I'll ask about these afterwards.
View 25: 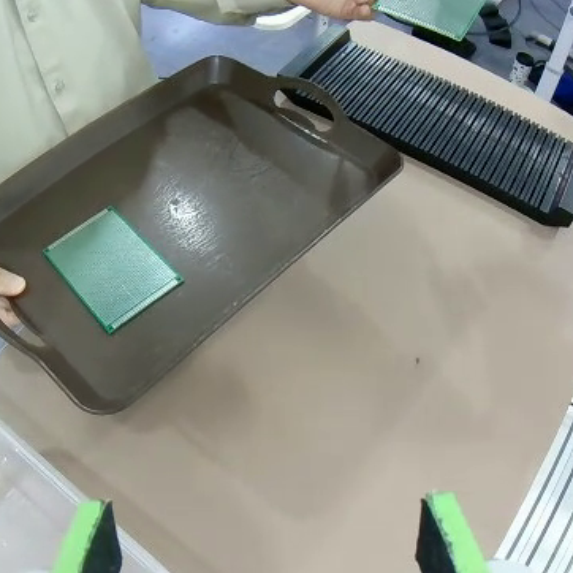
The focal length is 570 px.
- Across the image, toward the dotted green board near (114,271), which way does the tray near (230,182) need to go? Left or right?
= left
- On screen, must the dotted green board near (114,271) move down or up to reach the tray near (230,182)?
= up
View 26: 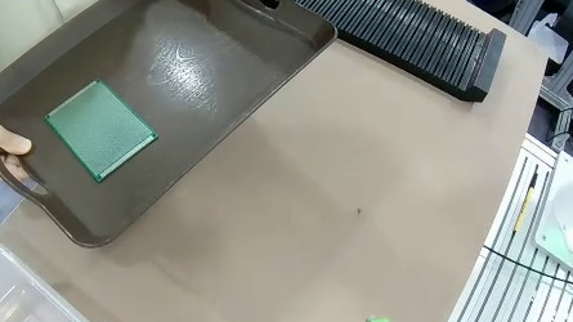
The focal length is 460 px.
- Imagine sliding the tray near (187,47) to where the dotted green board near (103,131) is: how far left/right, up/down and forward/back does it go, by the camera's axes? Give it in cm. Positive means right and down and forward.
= (-9.0, 11.6, -5.7)
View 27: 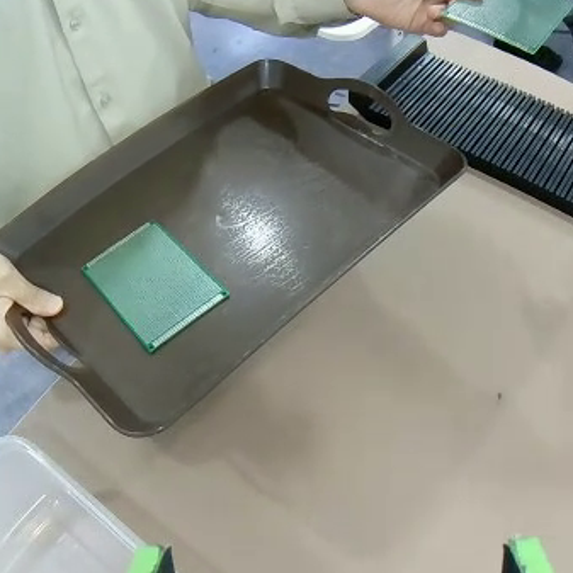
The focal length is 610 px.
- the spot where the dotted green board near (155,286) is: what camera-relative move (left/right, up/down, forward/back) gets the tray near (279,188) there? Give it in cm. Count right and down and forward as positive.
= (-10.5, 10.3, -5.4)
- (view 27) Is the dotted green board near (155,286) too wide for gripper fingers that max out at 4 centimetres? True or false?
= True.
